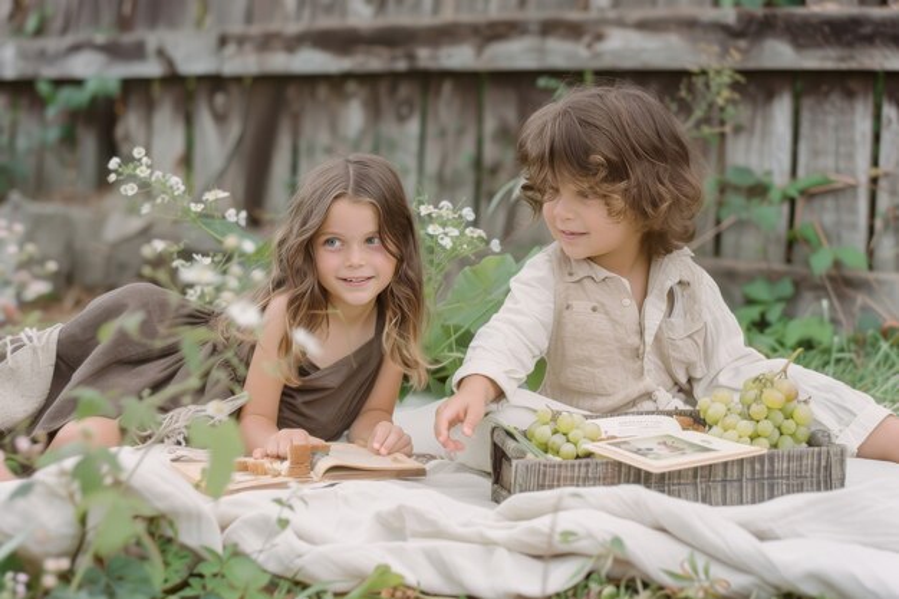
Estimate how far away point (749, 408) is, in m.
2.416
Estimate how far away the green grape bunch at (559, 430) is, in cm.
236.5
